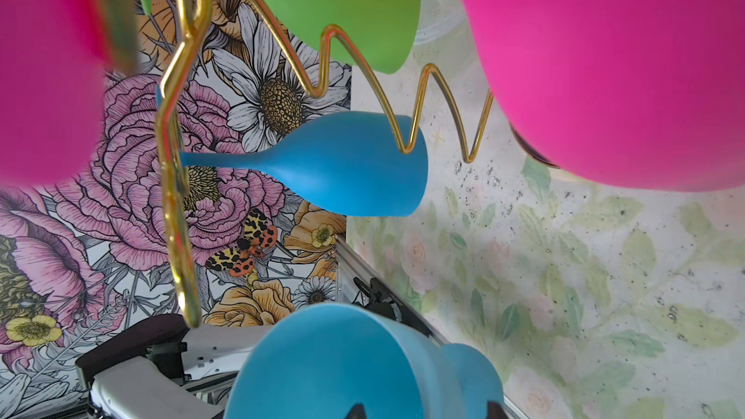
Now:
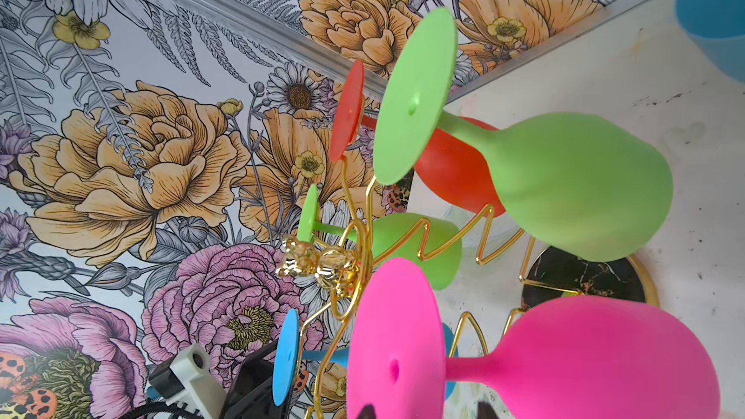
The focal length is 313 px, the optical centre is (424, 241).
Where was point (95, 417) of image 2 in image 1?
[43, 295]
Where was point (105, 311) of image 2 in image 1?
out of view
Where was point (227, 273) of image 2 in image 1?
[133, 117]
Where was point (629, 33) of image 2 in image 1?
out of view
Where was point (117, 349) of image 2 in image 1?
[29, 222]
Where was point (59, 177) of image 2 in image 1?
out of view
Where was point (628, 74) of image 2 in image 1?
out of view
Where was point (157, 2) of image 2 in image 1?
out of view
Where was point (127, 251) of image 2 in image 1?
out of view
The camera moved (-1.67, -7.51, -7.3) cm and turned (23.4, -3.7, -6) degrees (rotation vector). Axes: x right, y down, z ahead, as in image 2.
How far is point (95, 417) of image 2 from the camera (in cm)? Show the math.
Same point in image 1: (43, 295)
Lens distortion: small, but non-square pixels can throw off triangulation
Depth ≈ 58.9 cm
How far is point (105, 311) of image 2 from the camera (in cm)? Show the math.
Same point in image 1: out of view, so can't triangulate
Depth ≈ 58.3 cm
